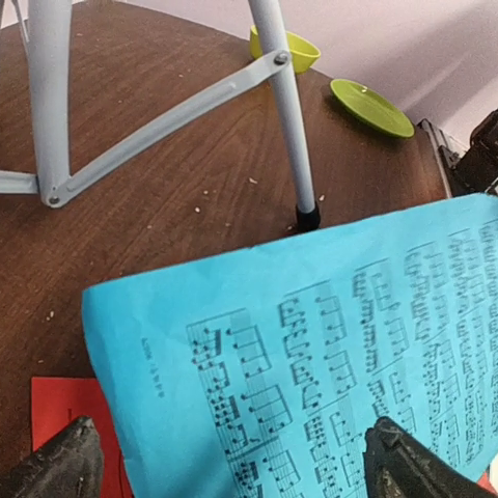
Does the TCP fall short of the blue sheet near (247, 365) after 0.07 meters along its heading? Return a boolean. False
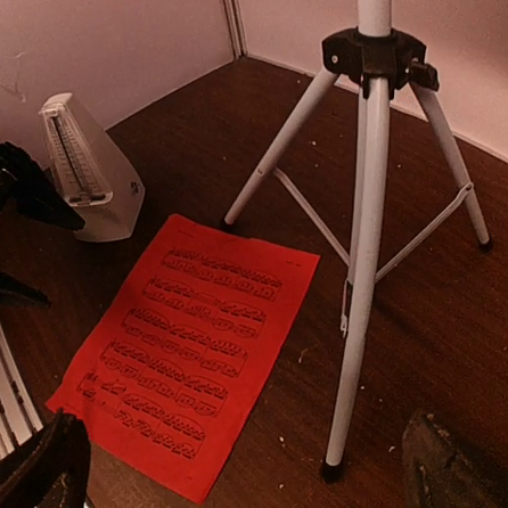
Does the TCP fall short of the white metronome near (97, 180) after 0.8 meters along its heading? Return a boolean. False
